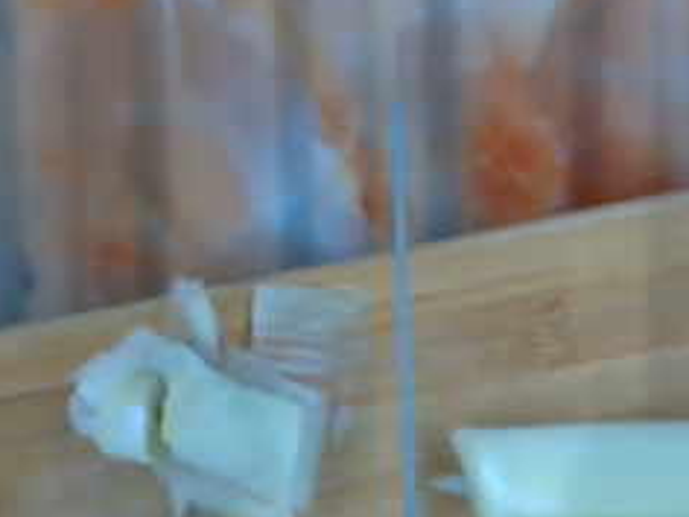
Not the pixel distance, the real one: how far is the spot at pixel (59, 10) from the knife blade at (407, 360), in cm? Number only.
13.4
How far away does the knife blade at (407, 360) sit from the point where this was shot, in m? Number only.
0.334
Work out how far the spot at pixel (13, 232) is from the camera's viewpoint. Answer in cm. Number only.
36.8
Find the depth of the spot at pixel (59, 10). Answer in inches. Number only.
14.4
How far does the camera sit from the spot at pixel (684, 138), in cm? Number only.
35.3
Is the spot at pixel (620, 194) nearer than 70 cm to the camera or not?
Yes.
